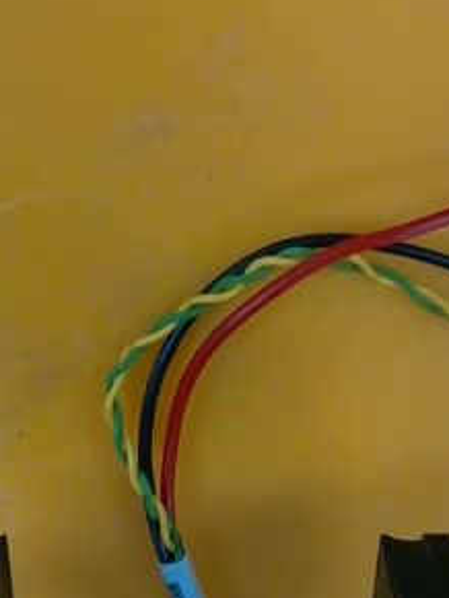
**Question:** Answer this for the image: point column 394, row 458 closer to the camera than point column 122, row 54?
A. No B. Yes
**Answer:** A

**Question:** At what distance from the camera does point column 314, row 458 appear?
A. 26.2 centimetres B. 12.2 centimetres
**Answer:** B

**Question:** Depth to point column 165, row 145, please.
A. 16.0 centimetres B. 10.3 centimetres
**Answer:** B

**Question:** What distance separates point column 217, row 370 from the camera?
A. 16.8 centimetres B. 11.6 centimetres C. 24.5 centimetres
**Answer:** B

